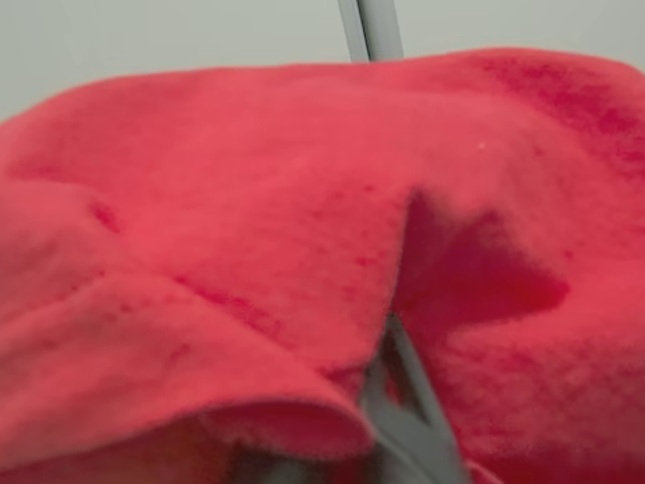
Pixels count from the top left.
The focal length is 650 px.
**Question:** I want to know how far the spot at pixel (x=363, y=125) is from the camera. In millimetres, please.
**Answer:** 107 millimetres

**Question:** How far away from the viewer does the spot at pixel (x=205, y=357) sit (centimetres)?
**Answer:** 7.3 centimetres

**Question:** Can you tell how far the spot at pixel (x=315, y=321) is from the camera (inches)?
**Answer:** 3.2 inches

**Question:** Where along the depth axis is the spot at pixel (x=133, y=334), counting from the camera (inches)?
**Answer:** 3.0 inches

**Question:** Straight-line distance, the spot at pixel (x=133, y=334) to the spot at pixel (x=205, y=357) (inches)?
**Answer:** 0.4 inches

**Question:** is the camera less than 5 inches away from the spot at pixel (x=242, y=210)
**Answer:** Yes

